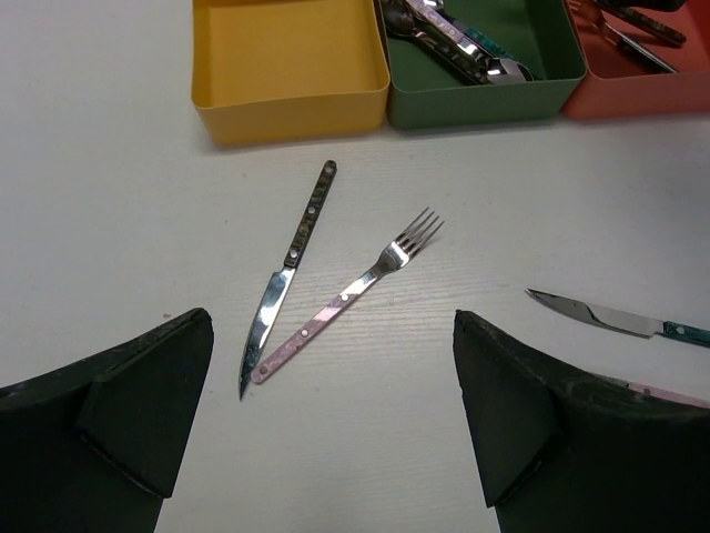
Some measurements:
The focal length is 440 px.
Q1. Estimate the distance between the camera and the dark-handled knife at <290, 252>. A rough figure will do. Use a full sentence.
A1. The camera depth at the dark-handled knife at <290, 252> is 40 centimeters.

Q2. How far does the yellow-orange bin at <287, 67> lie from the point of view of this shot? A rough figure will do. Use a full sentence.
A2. The z-distance from the camera to the yellow-orange bin at <287, 67> is 47 centimeters.

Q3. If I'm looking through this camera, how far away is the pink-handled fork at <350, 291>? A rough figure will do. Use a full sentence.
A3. The range from the camera to the pink-handled fork at <350, 291> is 39 centimeters.

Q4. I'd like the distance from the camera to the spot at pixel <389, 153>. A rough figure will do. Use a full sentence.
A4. The distance between the lens and the spot at pixel <389, 153> is 44 centimeters.

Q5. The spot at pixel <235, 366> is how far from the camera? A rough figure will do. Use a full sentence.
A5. The spot at pixel <235, 366> has a depth from the camera of 37 centimeters.

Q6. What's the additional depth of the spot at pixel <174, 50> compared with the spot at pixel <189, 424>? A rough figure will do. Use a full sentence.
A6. Relative to the camera, the spot at pixel <174, 50> is deeper than the spot at pixel <189, 424> by 35 centimeters.

